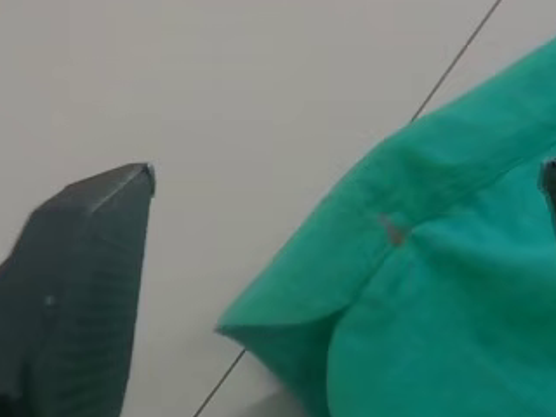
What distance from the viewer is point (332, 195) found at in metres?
0.167

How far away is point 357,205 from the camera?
0.166 meters

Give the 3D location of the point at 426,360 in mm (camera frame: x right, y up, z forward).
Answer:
(33, -34, 158)

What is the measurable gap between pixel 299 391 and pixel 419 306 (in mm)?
35

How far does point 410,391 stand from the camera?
156 millimetres

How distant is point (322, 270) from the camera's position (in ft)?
0.529

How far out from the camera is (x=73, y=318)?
6.8 cm

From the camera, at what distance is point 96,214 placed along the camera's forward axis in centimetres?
7.7

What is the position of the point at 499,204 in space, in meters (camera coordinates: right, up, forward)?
(0.056, 0.001, 0.175)

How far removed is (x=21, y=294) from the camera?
0.066 meters

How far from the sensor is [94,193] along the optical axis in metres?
0.083

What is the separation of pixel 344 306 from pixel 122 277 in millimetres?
84

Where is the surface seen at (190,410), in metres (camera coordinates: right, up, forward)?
(-0.024, -0.054, 0.192)

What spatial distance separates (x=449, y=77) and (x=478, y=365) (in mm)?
134

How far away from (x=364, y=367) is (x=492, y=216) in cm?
5.0

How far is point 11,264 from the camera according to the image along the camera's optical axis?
70mm
